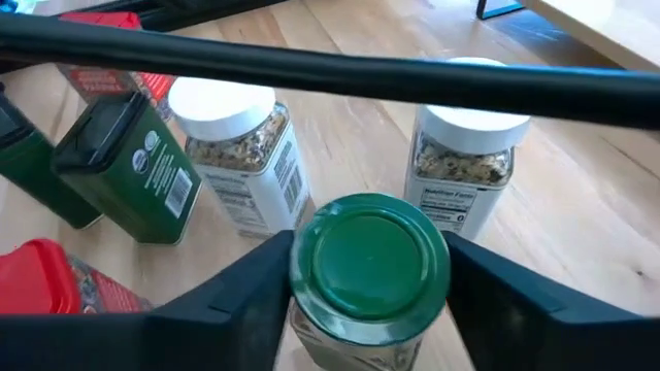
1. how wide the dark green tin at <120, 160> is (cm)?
Roughly 5.9 centimetres
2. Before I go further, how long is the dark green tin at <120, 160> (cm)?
Roughly 8.5 centimetres
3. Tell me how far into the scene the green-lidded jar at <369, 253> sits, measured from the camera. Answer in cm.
Roughly 8.6 centimetres
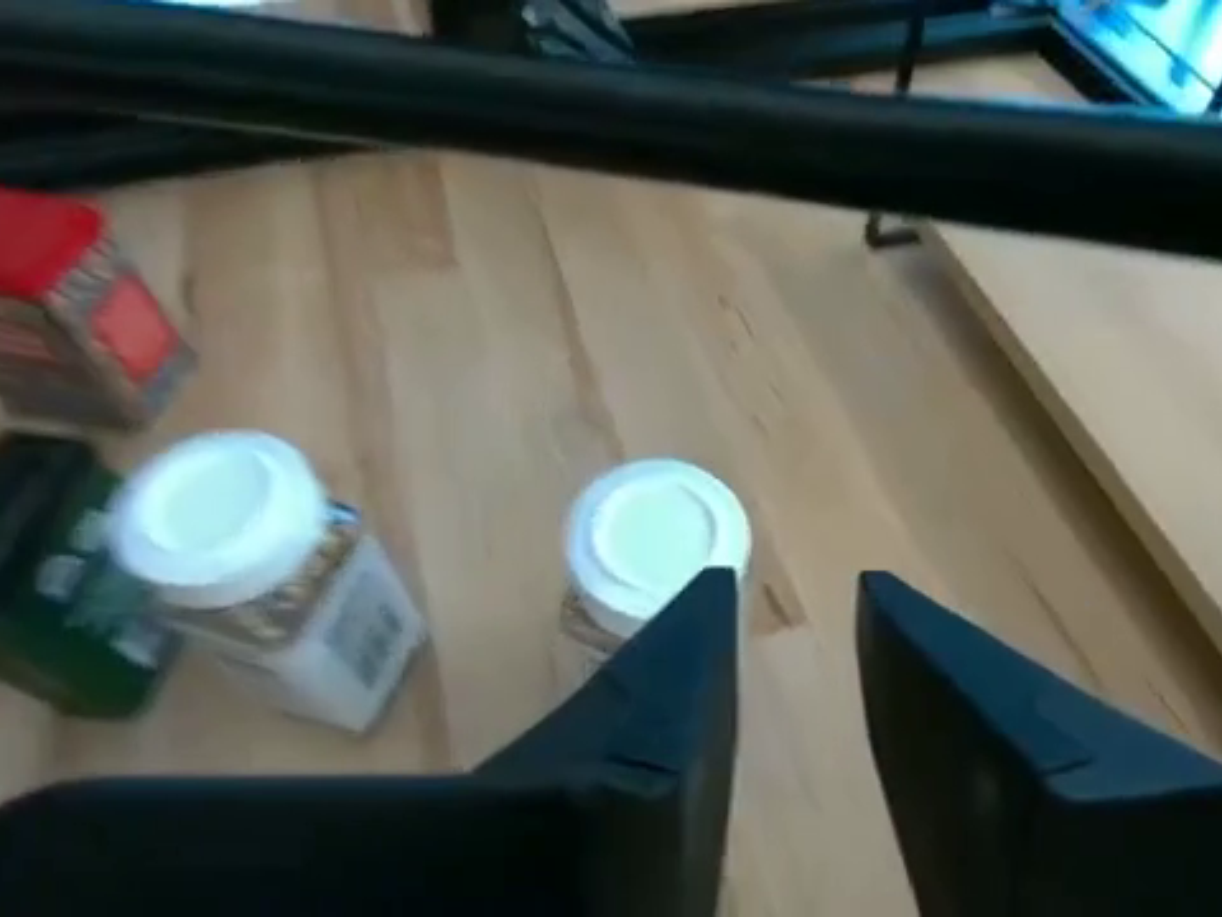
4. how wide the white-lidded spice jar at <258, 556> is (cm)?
Roughly 5.1 centimetres
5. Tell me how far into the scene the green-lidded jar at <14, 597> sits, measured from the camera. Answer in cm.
Roughly 21.7 centimetres
